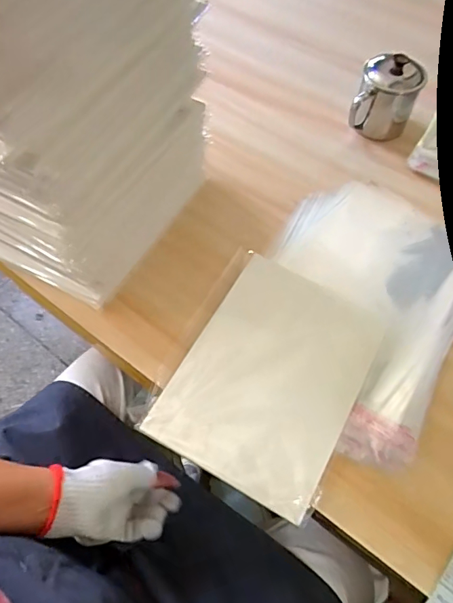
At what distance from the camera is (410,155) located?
2.245 feet

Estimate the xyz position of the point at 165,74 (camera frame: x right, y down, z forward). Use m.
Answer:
(-0.061, -0.229, 0.458)

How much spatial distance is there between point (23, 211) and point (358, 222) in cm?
42.3

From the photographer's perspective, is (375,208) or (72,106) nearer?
(72,106)

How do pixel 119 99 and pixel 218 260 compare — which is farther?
pixel 218 260

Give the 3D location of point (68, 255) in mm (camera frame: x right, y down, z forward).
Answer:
(-157, -46, 453)

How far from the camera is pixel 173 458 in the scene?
1.881ft

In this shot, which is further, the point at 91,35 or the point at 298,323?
the point at 298,323

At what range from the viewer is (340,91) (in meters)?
0.746

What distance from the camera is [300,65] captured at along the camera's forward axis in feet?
2.604

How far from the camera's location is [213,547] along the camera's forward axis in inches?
20.58

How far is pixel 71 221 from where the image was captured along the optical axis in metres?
0.423

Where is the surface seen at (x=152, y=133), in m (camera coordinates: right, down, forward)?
(-0.080, -0.183, 0.493)

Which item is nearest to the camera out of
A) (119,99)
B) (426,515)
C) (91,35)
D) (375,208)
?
(91,35)

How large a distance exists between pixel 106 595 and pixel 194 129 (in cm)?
50.0

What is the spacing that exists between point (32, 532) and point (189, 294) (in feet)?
0.980

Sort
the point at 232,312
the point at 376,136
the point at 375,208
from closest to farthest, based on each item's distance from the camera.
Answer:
the point at 232,312 → the point at 375,208 → the point at 376,136

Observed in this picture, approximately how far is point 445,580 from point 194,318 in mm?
362

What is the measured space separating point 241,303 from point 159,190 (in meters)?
0.171

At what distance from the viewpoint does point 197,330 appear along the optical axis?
54.2 cm

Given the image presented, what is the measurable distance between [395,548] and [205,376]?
252 millimetres

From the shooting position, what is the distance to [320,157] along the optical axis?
692 millimetres

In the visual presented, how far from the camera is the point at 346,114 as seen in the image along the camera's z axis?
0.712 meters
